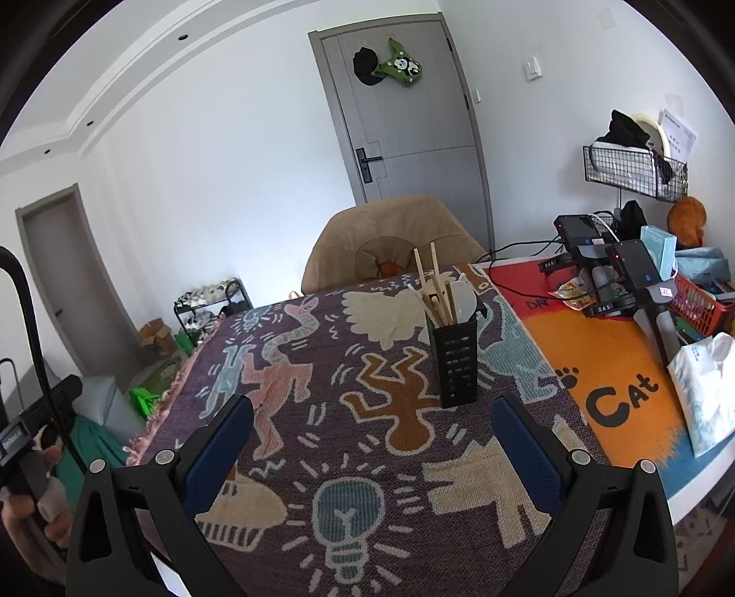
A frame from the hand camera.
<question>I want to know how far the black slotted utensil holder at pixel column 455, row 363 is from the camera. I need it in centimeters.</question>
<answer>Roughly 29.7 cm.</answer>
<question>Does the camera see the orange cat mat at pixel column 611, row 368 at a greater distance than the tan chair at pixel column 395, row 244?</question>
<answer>Nope.</answer>
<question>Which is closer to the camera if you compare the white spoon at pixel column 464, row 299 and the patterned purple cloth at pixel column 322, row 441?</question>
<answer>The white spoon.</answer>
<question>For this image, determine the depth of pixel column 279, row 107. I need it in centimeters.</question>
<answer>Roughly 139.2 cm.</answer>
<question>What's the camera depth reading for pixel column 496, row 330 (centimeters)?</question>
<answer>Roughly 42.7 cm.</answer>
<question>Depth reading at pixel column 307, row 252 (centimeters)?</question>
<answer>Roughly 193.8 cm.</answer>
